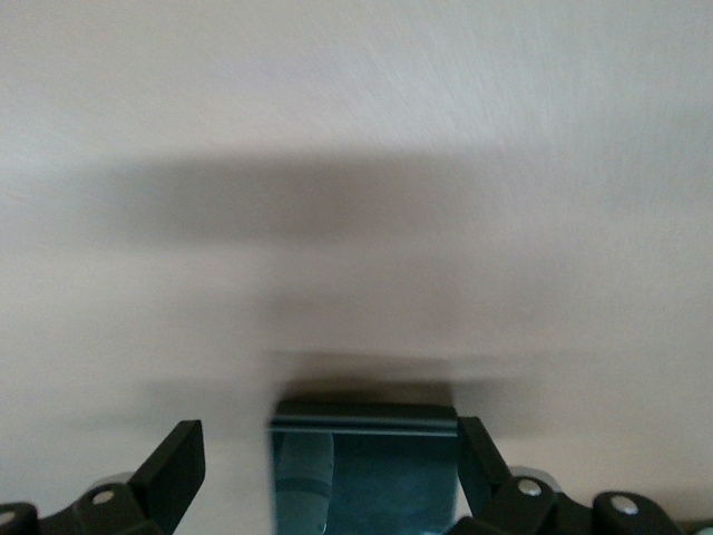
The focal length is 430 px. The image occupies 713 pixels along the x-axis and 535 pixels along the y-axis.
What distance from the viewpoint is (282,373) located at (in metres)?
0.157

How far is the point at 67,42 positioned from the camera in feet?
0.421

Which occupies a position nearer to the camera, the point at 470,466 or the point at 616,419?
the point at 470,466

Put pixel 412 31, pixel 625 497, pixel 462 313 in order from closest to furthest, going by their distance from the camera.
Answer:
pixel 625 497 < pixel 412 31 < pixel 462 313

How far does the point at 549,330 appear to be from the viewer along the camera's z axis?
0.487 feet

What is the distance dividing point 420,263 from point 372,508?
9.8 cm

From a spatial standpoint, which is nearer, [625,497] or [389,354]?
[625,497]

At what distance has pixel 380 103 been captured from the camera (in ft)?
0.428

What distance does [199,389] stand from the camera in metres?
0.159

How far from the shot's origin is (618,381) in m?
0.153

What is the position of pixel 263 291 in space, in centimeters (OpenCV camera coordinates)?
(-3.3, 0.8, 14.8)

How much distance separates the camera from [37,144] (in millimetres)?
137

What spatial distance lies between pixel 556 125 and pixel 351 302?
8.5 centimetres

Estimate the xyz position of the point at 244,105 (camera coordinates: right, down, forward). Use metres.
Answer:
(-0.035, -0.050, 0.132)

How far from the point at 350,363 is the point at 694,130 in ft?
0.432

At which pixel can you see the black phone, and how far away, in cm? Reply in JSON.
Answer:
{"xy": [379, 475], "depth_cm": 15.9}

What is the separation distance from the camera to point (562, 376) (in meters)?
0.153

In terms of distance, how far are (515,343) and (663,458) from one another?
76 millimetres
